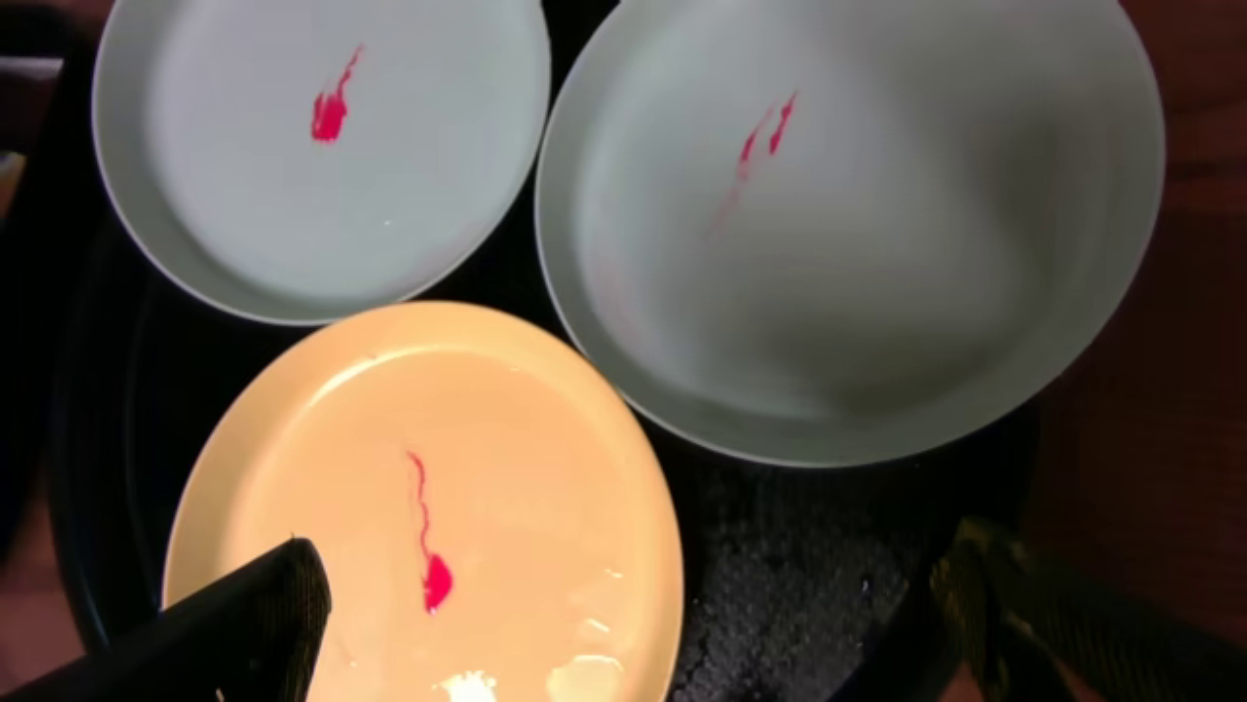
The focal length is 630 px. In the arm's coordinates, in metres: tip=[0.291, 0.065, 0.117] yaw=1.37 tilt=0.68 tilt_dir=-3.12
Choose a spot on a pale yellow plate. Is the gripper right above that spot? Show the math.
Pale yellow plate: at (431, 381)
Where the gripper would land: (679, 539)
Offset right in the image ~ -0.092 m
Offset up in the image ~ 0.054 m
Image right, in the arm's axes = (cos(yaw), sin(yaw)) = (cos(1.37), sin(1.37)) = (0.199, 0.980)
Image up, in the arm's axes = (-sin(yaw), cos(yaw)) = (-0.980, 0.199)
Move = offset right * image right + offset up * image up = -0.092 * (0.199, 0.980) + 0.054 * (-0.980, 0.199) = (-0.071, -0.079) m
New position = tip + move = (0.291, 0.065) + (-0.071, -0.079) = (0.220, -0.014) m
Distance to move = sqrt((-0.071)**2 + (-0.079)**2) = 0.106 m
Lined up (within 0.02 m)? 0.106 >= 0.02, so no
